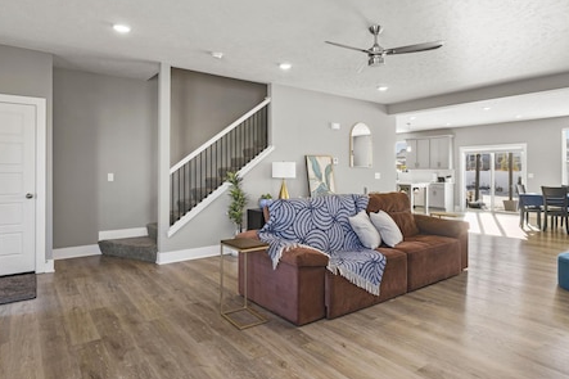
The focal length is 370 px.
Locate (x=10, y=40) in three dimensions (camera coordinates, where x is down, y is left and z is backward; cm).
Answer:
(-179, 324, -459)

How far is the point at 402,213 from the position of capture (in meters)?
4.84

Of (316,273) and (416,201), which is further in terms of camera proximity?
(416,201)

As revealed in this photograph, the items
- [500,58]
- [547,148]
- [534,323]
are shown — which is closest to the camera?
[534,323]

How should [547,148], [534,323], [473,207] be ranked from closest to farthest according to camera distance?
1. [534,323]
2. [547,148]
3. [473,207]

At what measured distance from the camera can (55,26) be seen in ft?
13.5

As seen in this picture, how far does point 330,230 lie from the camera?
4.03 m

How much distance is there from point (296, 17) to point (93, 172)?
4280 millimetres

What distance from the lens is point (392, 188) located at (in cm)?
848

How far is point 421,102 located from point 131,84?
574 centimetres

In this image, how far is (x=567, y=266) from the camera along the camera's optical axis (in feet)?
12.6

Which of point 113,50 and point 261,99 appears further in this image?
point 261,99

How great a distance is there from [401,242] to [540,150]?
8.66 metres

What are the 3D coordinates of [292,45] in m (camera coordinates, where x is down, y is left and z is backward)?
(-1.82, -0.11, -4.57)

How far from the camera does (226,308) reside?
143 inches

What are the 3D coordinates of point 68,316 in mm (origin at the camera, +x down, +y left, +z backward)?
(1153, 1950, -3551)

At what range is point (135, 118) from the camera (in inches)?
259

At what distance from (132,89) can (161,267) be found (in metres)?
3.22

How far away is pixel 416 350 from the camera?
2.68 m

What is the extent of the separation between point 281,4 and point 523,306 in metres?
3.74

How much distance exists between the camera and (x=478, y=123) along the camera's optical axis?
11.4 metres

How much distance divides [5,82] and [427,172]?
38.5ft

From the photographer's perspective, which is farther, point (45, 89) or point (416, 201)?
point (416, 201)
